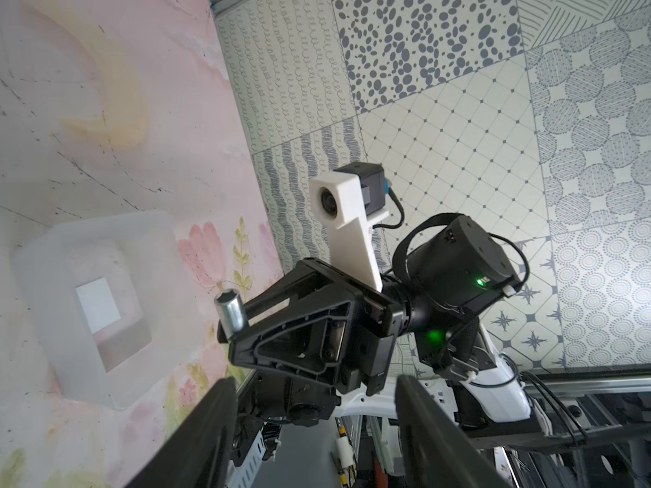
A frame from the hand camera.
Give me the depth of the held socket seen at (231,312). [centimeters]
15.4 centimeters
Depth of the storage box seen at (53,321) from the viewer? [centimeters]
21.2 centimeters
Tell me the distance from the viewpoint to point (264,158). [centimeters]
72.5 centimeters
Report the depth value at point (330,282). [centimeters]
20.5 centimeters
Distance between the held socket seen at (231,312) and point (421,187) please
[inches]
23.4 inches
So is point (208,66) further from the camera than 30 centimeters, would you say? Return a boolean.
True
